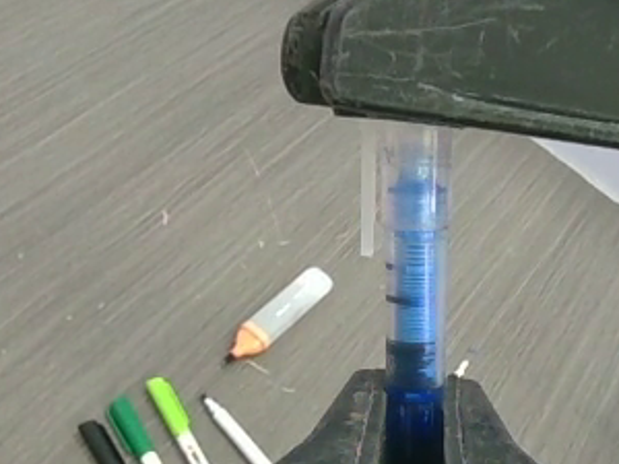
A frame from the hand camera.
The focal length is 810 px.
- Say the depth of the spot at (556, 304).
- approximately 25.8 in
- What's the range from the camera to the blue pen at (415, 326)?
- approximately 4.9 in
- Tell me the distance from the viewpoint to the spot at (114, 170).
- approximately 25.0 in
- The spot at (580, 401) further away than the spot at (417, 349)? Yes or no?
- yes
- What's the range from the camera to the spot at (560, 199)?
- approximately 29.0 in
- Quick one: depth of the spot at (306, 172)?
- approximately 26.7 in
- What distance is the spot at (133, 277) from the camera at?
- approximately 22.8 in
